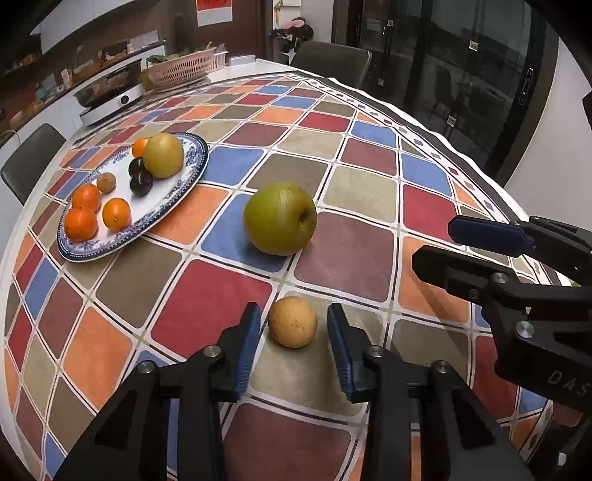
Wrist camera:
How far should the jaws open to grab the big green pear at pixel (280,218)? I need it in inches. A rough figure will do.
I'd put it at 2 inches.
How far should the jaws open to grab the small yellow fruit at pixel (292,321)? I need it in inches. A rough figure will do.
I'd put it at 1 inch.
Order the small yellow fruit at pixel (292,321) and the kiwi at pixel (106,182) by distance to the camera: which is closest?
Should be the small yellow fruit.
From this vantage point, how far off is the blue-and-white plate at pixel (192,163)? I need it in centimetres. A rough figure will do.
Roughly 21 centimetres from the viewpoint.
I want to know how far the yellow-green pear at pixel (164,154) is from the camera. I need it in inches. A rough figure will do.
Its depth is about 7 inches.
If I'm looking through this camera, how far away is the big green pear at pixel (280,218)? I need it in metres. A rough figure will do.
The depth is 0.13 metres.
